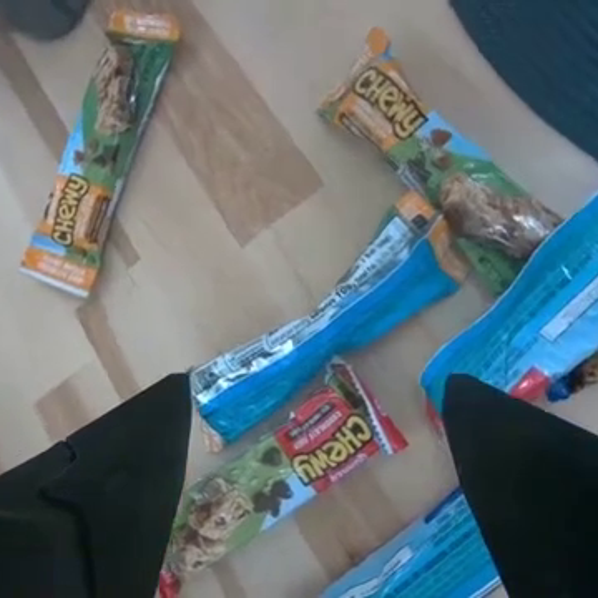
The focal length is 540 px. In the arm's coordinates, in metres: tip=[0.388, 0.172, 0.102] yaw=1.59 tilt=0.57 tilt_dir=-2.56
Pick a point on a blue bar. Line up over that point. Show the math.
Blue bar: pixel (324, 333)
Going straight down, the gripper lands at: (384, 380)
Error right in the picture: about -0.019 m
Error up in the picture: about 0.017 m
Picture right, in the arm's axes = (cos(yaw), sin(yaw)) = (cos(1.59), sin(1.59)) = (-0.019, 1.000)
Picture up, in the arm's axes = (-sin(yaw), cos(yaw)) = (-1.000, -0.019)
Move = error right * picture right + error up * picture up = -0.019 * (-0.019, 1.000) + 0.017 * (-1.000, -0.019) = (-0.017, -0.019) m
New position = tip + move = (0.388, 0.172) + (-0.017, -0.019) = (0.371, 0.153) m
Length of the move = sqrt((-0.017)^2 + (-0.019)^2) = 0.025 m
Lined up to begin with (within 0.02 m)? 0.025 >= 0.02, so no
